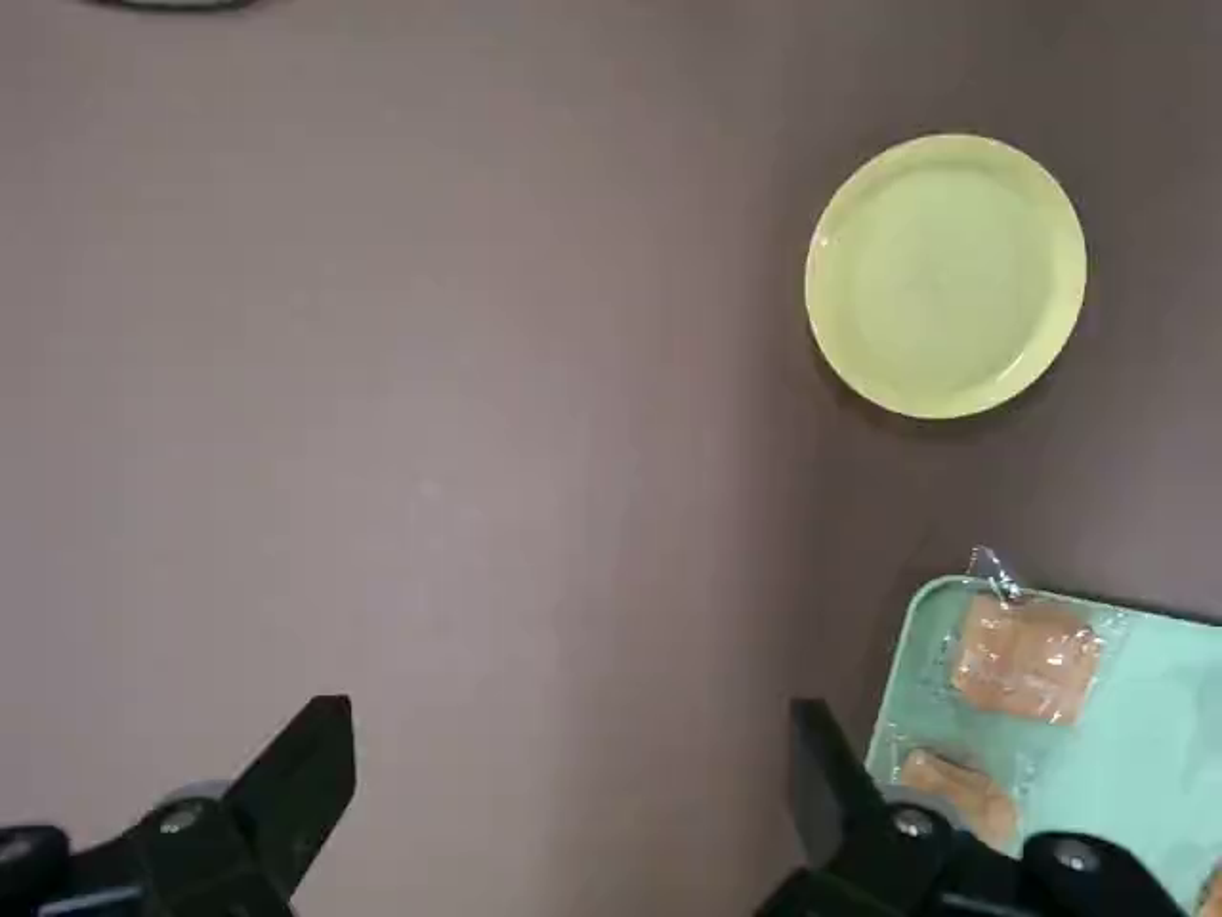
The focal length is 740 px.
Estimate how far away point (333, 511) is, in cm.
55.2
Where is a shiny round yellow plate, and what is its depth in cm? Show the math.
Pixel: (948, 253)
Endpoints: (946, 134), (946, 417)
Apparent size = 417 − 134 = 283 px
Real size ≈ 18.6 cm
Depth = focal length × real size / apparent size = 740 × 18.6 / 283 = 48.6 cm
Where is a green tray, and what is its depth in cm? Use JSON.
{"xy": [1131, 774], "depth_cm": 55.6}
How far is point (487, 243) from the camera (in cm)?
52.1
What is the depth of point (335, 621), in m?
0.56
